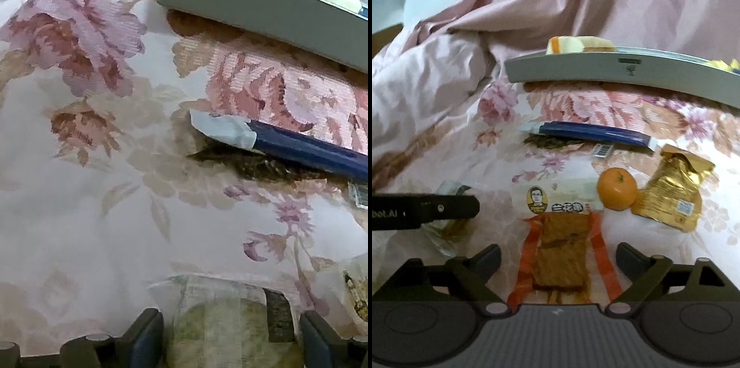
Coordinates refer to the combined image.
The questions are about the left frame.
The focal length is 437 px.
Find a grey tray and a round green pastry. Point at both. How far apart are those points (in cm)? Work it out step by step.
Grey tray: at (343, 34), depth ≈ 25.1 cm
Round green pastry: at (236, 366), depth ≈ 12.7 cm
Offset across the image ≈ 17.4 cm
Depth offset = 25.1 - 12.7 = 12.4 cm
Distance = √(offset across the image² + depth offset²) = √(17.4² + 12.4²) = 21.4 cm
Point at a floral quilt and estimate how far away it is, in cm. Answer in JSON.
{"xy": [6, 176], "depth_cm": 19.4}
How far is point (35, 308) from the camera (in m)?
0.15
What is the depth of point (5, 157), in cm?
20.2
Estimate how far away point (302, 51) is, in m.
0.28
